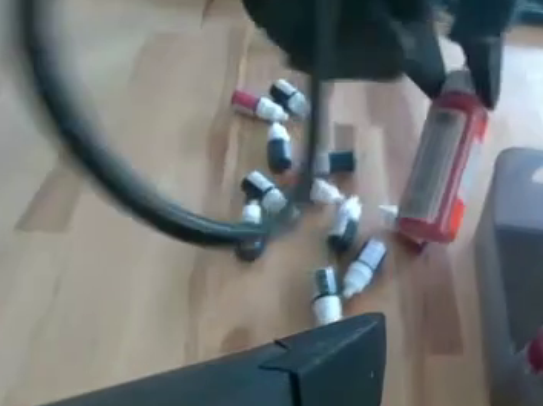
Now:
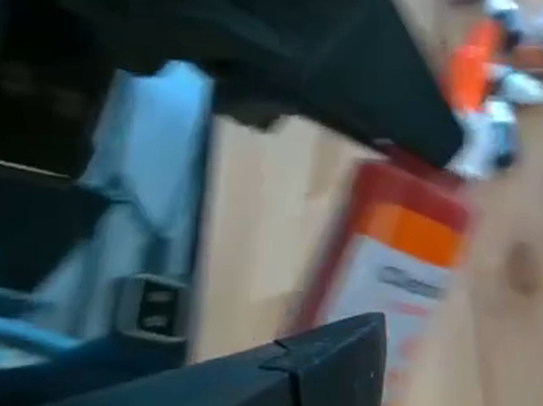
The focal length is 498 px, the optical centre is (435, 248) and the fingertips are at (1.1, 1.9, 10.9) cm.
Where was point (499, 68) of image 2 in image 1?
[266, 181]
